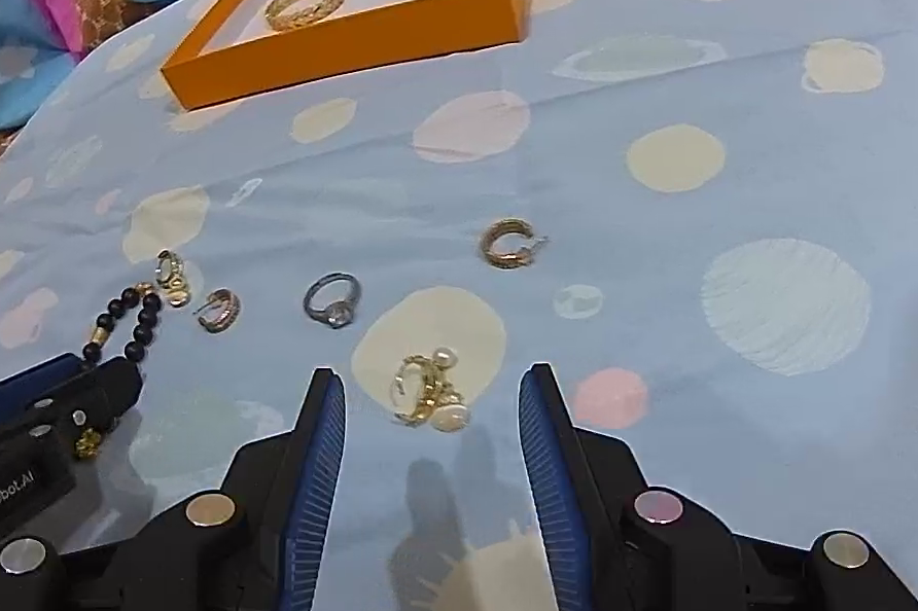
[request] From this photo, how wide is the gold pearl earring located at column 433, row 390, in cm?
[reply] 2.0 centimeters wide.
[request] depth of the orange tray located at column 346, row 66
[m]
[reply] That's 0.317 meters.
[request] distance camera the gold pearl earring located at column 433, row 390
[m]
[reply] Close to 0.176 meters.
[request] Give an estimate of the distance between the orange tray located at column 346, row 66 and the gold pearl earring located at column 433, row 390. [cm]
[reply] About 19.6 centimeters.
